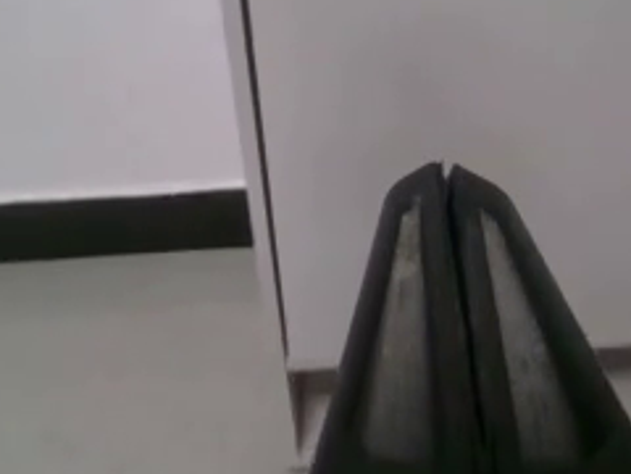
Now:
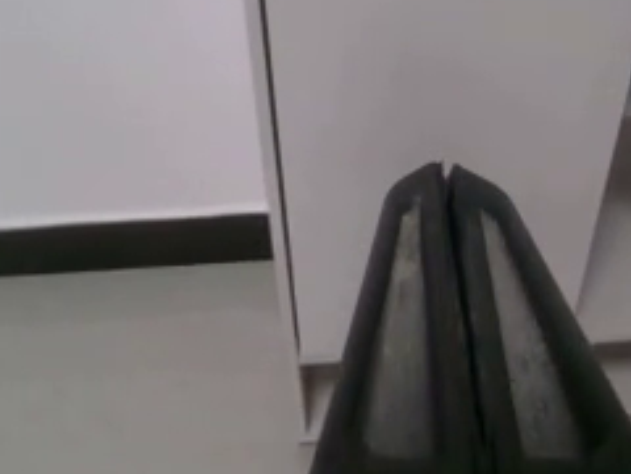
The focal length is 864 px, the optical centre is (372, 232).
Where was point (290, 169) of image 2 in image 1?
[269, 107]
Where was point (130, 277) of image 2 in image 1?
[87, 267]
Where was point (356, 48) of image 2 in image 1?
out of view
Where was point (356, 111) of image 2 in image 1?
[360, 20]
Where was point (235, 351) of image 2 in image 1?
[212, 355]
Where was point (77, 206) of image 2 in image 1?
[20, 181]
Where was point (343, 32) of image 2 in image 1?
out of view
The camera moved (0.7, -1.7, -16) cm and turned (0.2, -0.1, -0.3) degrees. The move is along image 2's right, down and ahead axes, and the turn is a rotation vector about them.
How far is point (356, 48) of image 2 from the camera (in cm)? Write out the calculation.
In image 1: out of view, so can't triangulate
Depth by eye ≈ 51.1 cm
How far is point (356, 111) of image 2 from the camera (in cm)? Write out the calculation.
In image 1: (360, 20)
Lens distortion: small
Corrected for the turn = (360, 20) rotated by (-0.2, 0.1, 0.3) degrees = (363, 23)
Disparity in y = 23 - 111 = -88 px
Pixels from centre = 23 - 232 = -209 px
Depth = (focal length * move down - pixels from centre * move ahead) / disparity = (864 * (-1.7) - (-209) * (-16)) / (-88) = (-1468.8 - 3344) / (-88) = -4812.8 / (-88) = 54.7 cm
